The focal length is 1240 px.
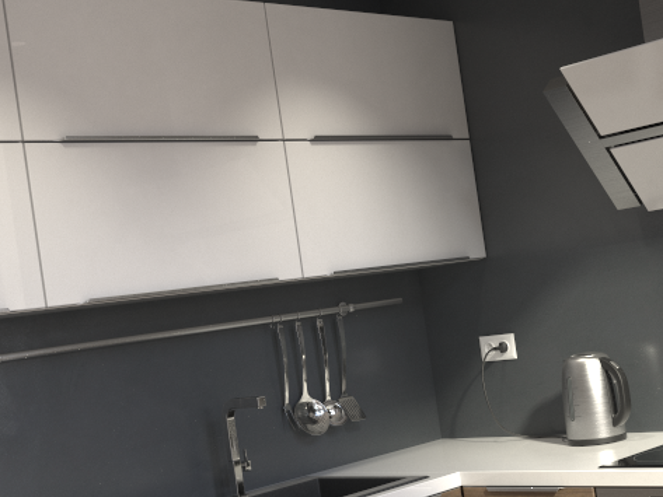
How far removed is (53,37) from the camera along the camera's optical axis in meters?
3.09

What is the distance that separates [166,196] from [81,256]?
0.31 metres

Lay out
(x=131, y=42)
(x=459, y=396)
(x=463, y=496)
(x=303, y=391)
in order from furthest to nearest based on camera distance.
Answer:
(x=459, y=396) → (x=303, y=391) → (x=463, y=496) → (x=131, y=42)

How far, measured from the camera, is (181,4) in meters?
3.37

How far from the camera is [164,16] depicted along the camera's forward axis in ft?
10.9

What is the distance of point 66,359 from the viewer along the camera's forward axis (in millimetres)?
3354

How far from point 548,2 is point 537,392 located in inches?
48.9

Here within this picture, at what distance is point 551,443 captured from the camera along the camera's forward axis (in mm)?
3782

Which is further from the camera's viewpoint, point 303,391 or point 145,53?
point 303,391

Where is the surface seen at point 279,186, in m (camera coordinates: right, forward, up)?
(-0.15, 3.53, 0.17)

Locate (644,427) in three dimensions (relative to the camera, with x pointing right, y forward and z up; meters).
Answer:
(0.95, 3.71, -0.54)

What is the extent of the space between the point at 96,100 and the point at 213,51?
1.38 ft

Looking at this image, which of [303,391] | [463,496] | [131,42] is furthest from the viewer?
[303,391]

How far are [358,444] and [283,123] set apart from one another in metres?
1.12

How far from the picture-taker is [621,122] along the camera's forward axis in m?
3.39

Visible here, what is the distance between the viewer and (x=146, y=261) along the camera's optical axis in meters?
3.18

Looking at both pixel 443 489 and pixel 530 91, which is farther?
pixel 530 91

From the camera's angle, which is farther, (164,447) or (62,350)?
(164,447)

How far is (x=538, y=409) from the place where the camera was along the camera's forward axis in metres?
4.00

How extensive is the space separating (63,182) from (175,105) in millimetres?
416

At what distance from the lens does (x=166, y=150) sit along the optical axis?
3.27 m

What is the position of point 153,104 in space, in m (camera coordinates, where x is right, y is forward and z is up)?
(-0.46, 3.27, 0.37)

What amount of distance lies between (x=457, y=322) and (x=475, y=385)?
22 centimetres
